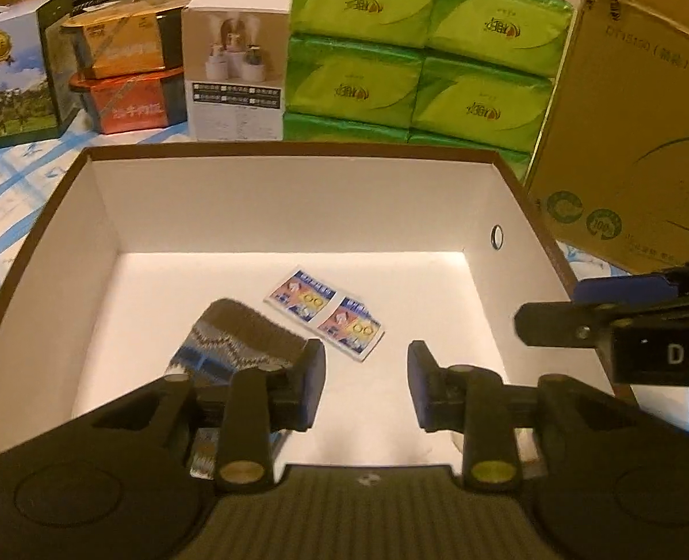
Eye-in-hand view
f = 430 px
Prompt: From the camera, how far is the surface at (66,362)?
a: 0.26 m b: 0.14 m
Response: a

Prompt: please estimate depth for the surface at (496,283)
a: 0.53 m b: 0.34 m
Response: b

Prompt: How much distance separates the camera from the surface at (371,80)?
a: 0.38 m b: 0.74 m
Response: a

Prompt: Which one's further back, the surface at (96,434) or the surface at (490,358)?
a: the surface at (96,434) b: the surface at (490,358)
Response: b

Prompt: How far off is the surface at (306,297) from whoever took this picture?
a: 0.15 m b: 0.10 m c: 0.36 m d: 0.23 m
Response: c

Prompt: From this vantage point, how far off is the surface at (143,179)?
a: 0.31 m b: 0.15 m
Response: a

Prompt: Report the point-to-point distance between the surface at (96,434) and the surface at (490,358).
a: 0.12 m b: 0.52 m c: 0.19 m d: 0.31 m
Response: d

